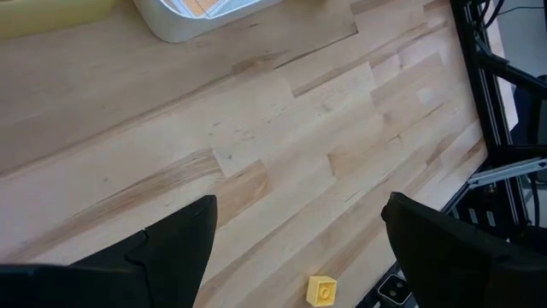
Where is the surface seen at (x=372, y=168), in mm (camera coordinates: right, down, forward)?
(150, 19, 432)

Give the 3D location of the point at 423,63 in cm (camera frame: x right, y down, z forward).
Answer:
(26.8, -16.8, 49.9)

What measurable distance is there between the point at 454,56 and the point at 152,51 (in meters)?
0.565

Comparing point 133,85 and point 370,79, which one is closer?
point 133,85

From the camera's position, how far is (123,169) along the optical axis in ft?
0.851

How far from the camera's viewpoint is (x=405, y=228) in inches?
3.53

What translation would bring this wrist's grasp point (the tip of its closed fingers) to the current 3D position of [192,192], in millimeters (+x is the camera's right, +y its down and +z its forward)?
(-98, 18, 183)

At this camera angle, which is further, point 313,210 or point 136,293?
point 313,210

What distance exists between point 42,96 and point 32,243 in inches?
4.82

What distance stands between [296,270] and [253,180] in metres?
0.136

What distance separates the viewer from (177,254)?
7.4 centimetres

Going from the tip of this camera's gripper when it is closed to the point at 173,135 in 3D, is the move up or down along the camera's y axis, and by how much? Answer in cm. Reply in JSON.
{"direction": "up", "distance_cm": 4.0}

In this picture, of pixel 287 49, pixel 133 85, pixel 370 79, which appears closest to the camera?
pixel 133 85

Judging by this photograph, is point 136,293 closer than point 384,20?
Yes

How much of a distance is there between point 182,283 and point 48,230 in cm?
22.9

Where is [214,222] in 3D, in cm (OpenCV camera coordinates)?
(-2.3, 2.4, 10.3)

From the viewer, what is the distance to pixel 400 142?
0.466m

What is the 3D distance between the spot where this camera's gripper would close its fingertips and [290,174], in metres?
0.245

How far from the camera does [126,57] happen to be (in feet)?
0.851

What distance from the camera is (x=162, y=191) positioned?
0.277 meters

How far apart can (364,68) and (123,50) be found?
325mm

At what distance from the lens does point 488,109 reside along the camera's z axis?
1.937 ft

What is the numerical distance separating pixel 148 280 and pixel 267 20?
337mm

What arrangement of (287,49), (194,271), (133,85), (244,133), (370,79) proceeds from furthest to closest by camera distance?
(370,79) → (287,49) → (244,133) → (133,85) → (194,271)

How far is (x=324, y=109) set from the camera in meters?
0.382

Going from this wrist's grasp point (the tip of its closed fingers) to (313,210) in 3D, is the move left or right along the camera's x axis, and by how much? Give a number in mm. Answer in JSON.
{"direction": "right", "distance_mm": 40}

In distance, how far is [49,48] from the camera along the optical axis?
0.758 feet
